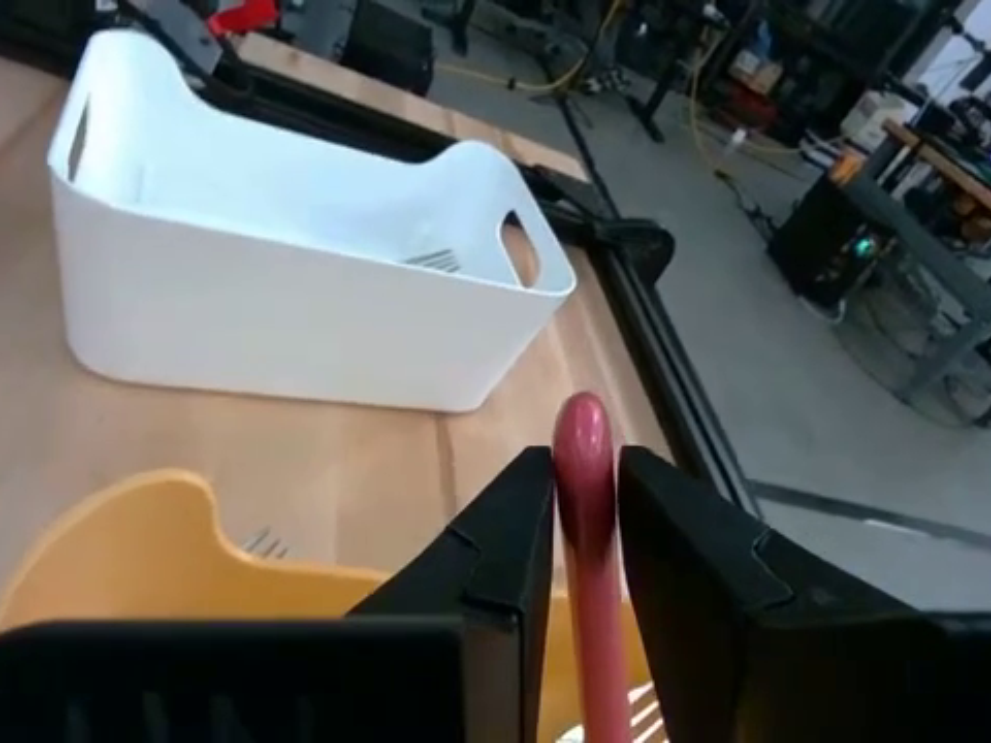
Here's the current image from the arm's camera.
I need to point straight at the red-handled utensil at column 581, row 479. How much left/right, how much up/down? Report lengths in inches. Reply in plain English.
0.2 in to the left and 0.2 in up in the gripper's own frame.
